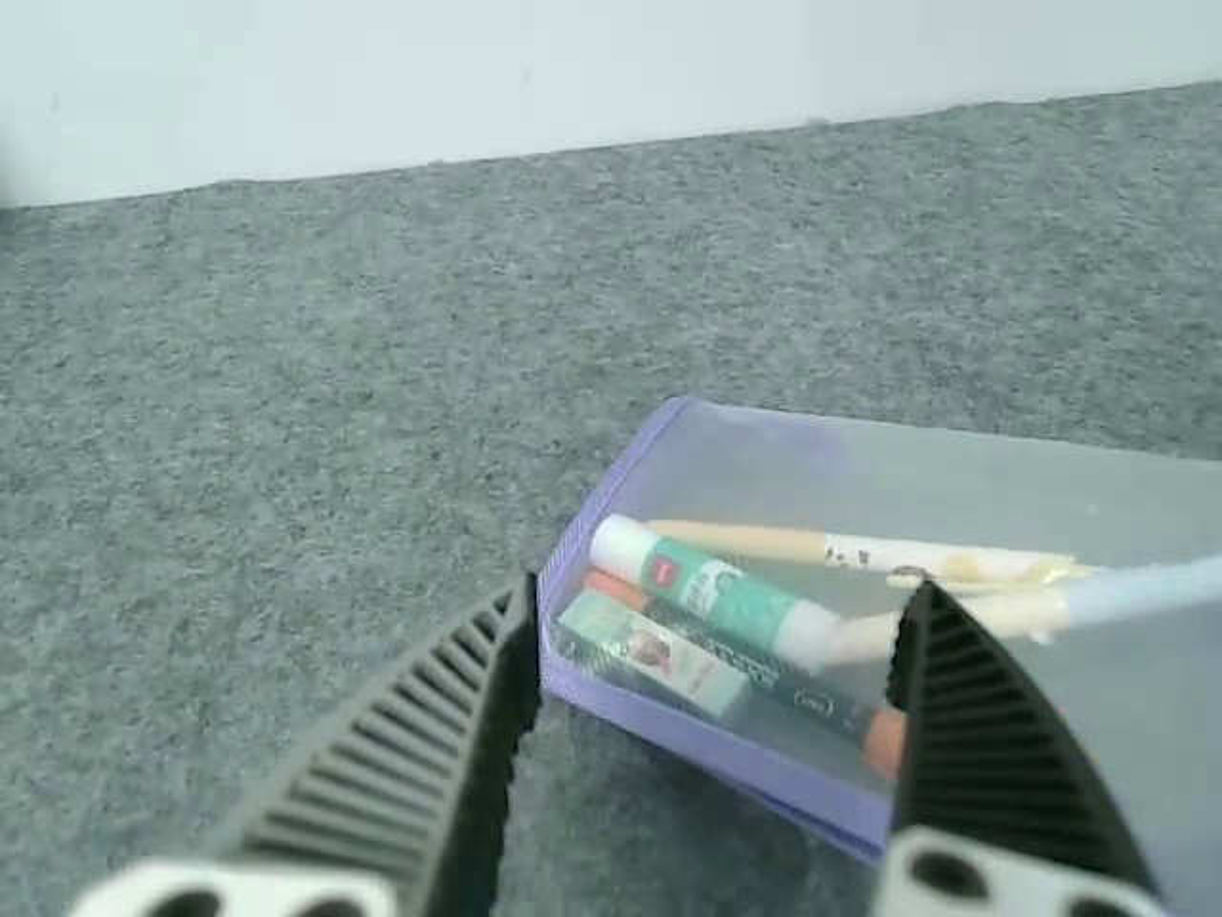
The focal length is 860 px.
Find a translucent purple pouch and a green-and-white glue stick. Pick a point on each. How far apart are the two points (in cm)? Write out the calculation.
Translucent purple pouch: at (833, 511), depth ~ 30.3 cm
Green-and-white glue stick: at (766, 616), depth ~ 25.4 cm
Gap across the image ~ 4.3 cm
Depth gap = 30.3 - 25.4 = 4.9 cm
Distance = sqrt(gap across the image**2 + depth gap**2) = sqrt(4.3**2 + 4.9**2) = 6.5 cm
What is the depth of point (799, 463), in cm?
32.3
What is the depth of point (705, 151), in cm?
46.7
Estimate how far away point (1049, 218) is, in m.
0.426
